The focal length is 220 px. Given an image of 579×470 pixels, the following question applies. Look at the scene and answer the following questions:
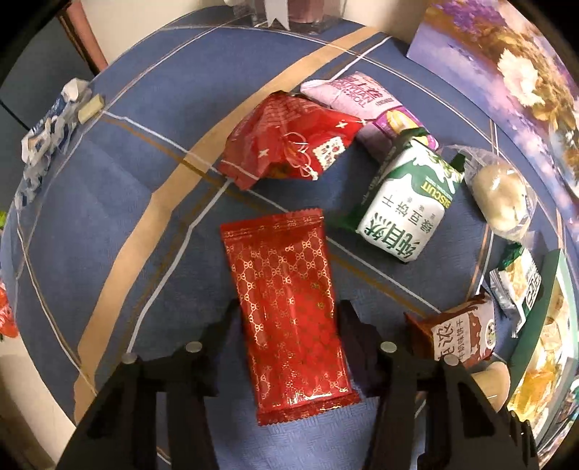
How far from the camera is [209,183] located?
13.8cm

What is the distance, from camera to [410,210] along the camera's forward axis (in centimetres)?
10.1

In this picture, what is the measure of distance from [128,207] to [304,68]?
0.674ft

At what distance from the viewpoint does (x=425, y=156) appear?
0.293ft

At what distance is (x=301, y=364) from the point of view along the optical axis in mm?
104

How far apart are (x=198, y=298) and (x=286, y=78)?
20.2cm

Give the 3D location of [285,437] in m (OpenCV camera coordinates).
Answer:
(-0.002, 0.120, 0.103)

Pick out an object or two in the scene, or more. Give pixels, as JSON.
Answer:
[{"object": "jelly cup", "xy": [494, 379]}]

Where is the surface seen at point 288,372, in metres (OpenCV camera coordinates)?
(0.000, 0.065, 0.104)

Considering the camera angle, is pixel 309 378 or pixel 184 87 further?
pixel 184 87

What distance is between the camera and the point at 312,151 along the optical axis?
0.360 feet

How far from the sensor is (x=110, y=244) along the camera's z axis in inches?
5.03

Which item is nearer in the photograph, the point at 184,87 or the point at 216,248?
the point at 216,248

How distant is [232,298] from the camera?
12.2cm

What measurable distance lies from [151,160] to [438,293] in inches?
9.30

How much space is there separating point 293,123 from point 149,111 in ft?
0.55

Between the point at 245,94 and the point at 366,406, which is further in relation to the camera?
the point at 245,94

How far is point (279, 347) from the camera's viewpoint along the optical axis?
4.16 inches
